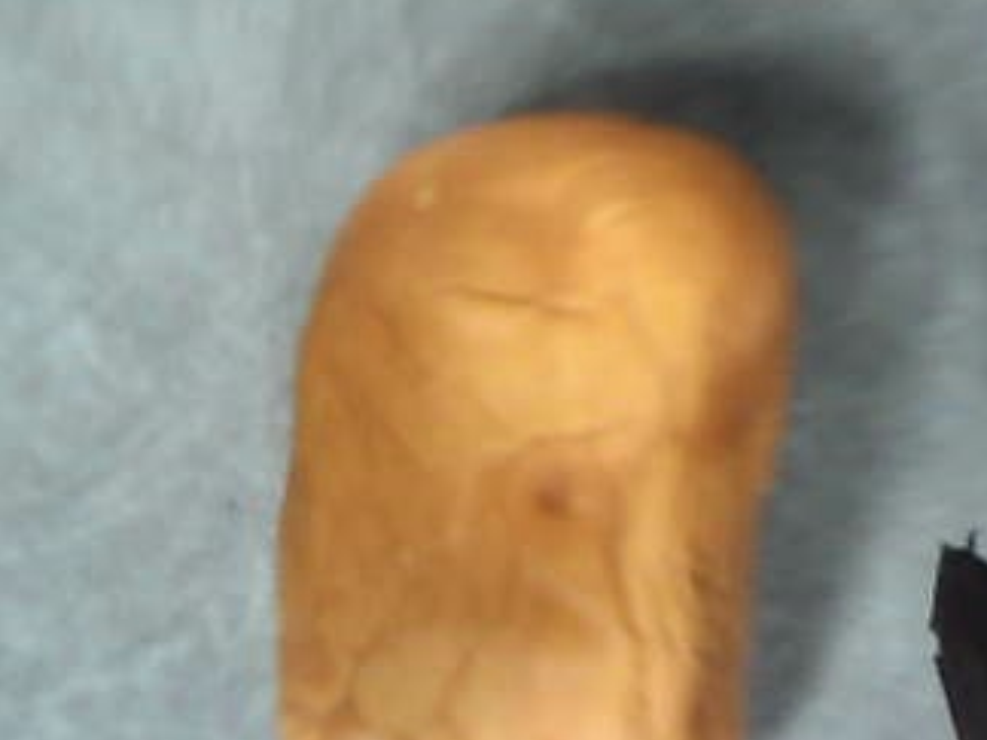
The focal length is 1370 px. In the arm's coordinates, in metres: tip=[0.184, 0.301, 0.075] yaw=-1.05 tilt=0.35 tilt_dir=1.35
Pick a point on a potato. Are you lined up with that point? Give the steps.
Potato: at (543, 366)
Where the gripper would land: (470, 599)
Gap right in the picture: about 0.006 m
Gap up in the picture: about 0.022 m
Picture right, in the arm's axes = (cos(yaw), sin(yaw)) = (cos(-1.05), sin(-1.05)) = (0.498, -0.867)
Picture up, in the arm's axes = (-sin(yaw), cos(yaw)) = (0.867, 0.498)
Move = gap right * picture right + gap up * picture up = 0.006 * (0.498, -0.867) + 0.022 * (0.867, 0.498) = (0.022, 0.006) m
New position = tip + move = (0.184, 0.301) + (0.022, 0.006) = (0.206, 0.307) m
Length of the move = sqrt(0.022^2 + 0.006^2) = 0.023 m
Lined up (within 0.02 m)? 0.023 >= 0.02, so no
